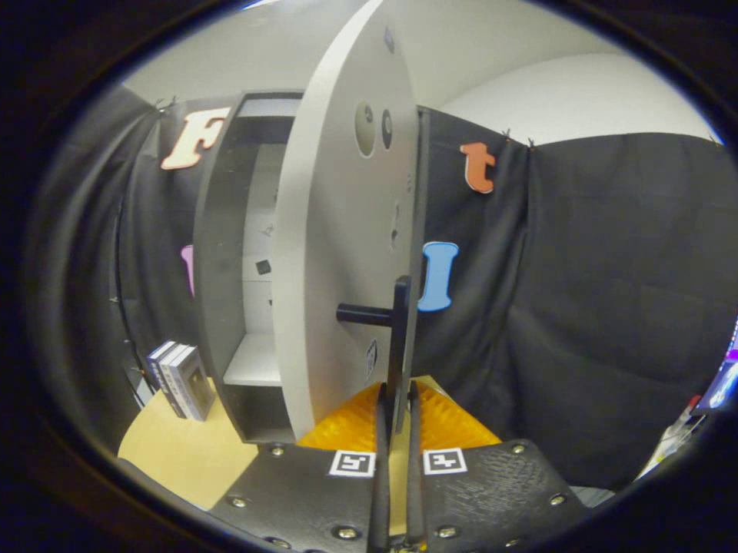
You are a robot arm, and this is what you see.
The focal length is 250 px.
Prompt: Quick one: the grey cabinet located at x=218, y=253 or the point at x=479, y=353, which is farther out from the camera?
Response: The point at x=479, y=353 is more distant.

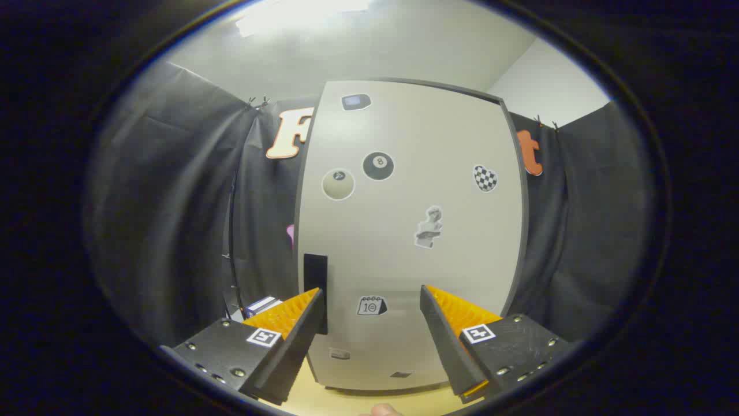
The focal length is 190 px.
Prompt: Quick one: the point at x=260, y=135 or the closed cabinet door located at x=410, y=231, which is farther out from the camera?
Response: The point at x=260, y=135 is more distant.

